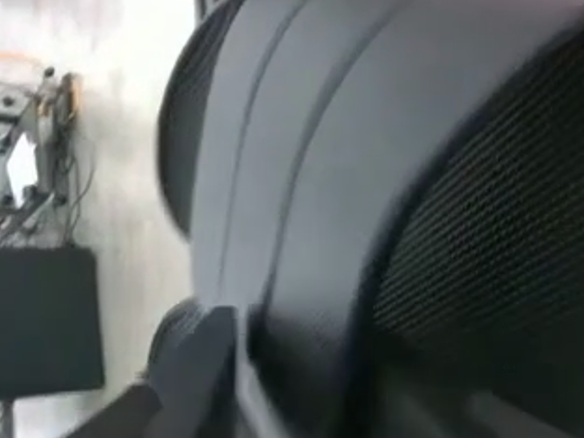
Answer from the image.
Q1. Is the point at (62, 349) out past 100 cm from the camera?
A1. yes

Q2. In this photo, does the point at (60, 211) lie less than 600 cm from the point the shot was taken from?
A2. yes

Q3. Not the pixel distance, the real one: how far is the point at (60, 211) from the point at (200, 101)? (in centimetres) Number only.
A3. 300.3

